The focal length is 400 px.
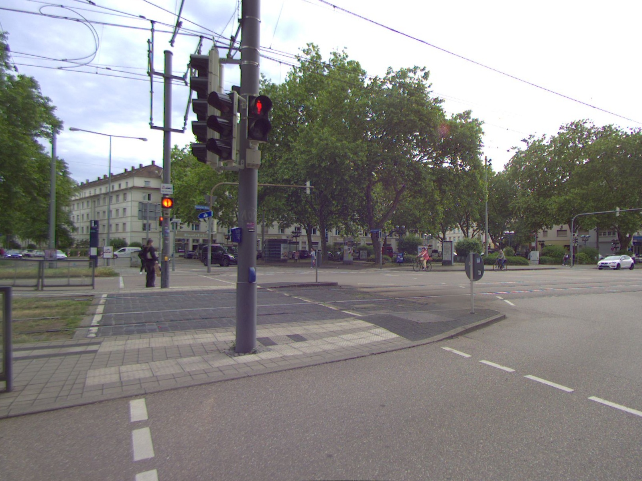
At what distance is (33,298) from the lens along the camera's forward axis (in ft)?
36.6

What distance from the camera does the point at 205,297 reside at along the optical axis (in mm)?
11666

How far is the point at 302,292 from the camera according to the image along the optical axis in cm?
1265

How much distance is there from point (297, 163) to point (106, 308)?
25688mm

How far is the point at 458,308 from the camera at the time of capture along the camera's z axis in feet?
30.5

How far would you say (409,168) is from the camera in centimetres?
3334

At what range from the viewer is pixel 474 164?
123ft

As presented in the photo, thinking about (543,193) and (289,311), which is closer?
(289,311)

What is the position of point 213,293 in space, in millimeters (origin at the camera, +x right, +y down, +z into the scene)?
(-3303, 1580, 12466)

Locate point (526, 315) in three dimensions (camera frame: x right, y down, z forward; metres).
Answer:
(4.60, 1.62, 8.51)

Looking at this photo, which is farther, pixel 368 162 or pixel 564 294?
pixel 368 162

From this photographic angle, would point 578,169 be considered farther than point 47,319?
Yes

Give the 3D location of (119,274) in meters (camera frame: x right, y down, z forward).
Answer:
(-11.08, 1.81, 22.67)

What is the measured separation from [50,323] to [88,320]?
0.64 metres

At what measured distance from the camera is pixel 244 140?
5.04 m

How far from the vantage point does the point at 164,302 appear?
1048 centimetres

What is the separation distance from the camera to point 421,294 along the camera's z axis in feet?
39.6

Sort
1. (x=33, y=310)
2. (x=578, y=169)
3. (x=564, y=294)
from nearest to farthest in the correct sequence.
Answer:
1. (x=33, y=310)
2. (x=564, y=294)
3. (x=578, y=169)

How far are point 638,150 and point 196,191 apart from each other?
190 ft

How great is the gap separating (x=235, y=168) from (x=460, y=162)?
109ft

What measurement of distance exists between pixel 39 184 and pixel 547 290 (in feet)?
112

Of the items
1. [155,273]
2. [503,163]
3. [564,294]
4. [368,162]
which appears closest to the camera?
[564,294]

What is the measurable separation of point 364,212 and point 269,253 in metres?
12.4
